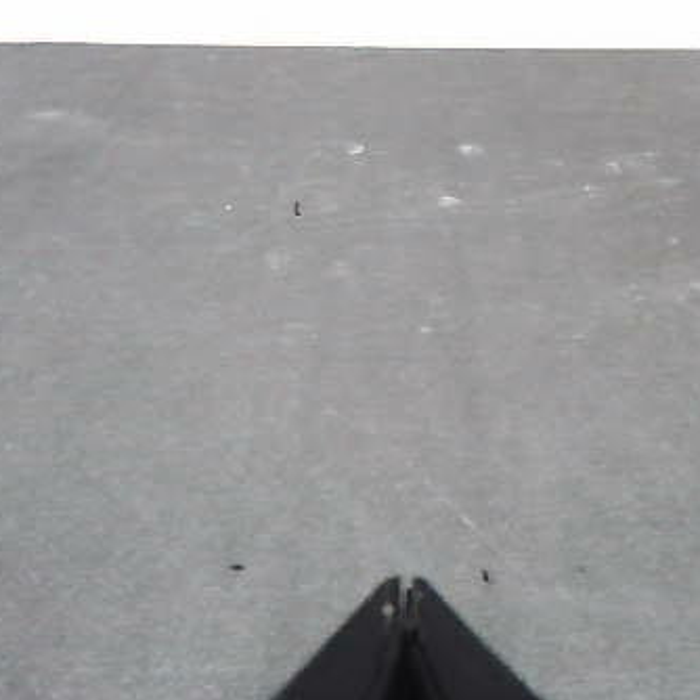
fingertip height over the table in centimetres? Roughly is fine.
I'd estimate 10 cm.
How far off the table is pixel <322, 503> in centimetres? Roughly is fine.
Its height is 0 cm.
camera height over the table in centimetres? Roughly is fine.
It's 20 cm up.
